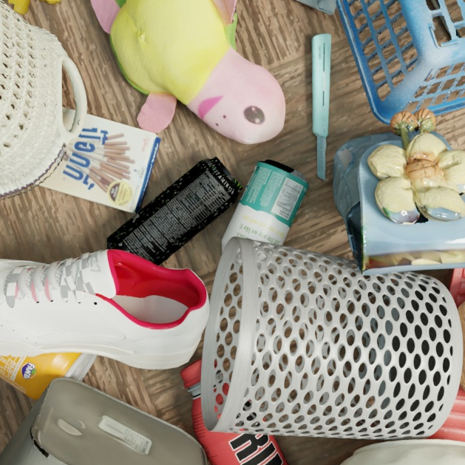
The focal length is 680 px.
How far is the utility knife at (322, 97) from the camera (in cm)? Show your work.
Edge pixels: (321, 34), (320, 179)
Real size across the line of sight ≈ 14.4 cm
Size in pixels = √((321 − 320)² + (179 − 34)²) = 145 px
Depth = focal length × real size ÷ size in pixels = 680 × 14.4 ÷ 145 = 67.5 cm
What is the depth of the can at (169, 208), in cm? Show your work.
Edge pixels: (109, 248), (218, 159)
Real size across the line of sight ≈ 13.5 cm
Size in pixels = √((218 − 109)² + (248 − 159)²) = 141 px
Depth = focal length × real size ÷ size in pixels = 680 × 13.5 ÷ 141 = 65.1 cm
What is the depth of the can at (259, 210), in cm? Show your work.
Edge pixels: (262, 160), (223, 247)
Real size across the line of sight ≈ 9.1 cm
Size in pixels = √((262 − 223)² + (247 − 160)²) = 95 px
Depth = focal length × real size ÷ size in pixels = 680 × 9.1 ÷ 95 = 65.1 cm
